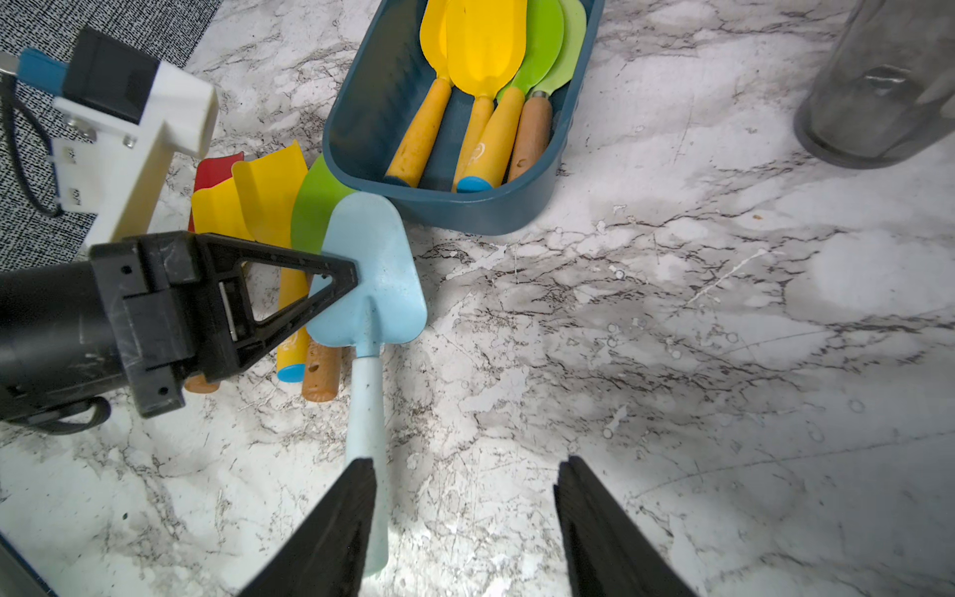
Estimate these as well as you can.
1. The yellow shovel at (485,23), left or right of the fingertips, and how much?
Right by 0.5 inches
2. Left/right offset of the dark teal storage box at (389,79) with respect to the end effector?
(A) left by 2.5 inches
(B) right by 2.5 inches
A
3. Should the end effector go left or right so it's aligned with the blue shovel at (379,316)?
(A) right
(B) left
B
4. Determine the axial distance between the fingertips and the yellow shovel at (485,23).
(A) 10.0 inches
(B) 21.3 inches
A
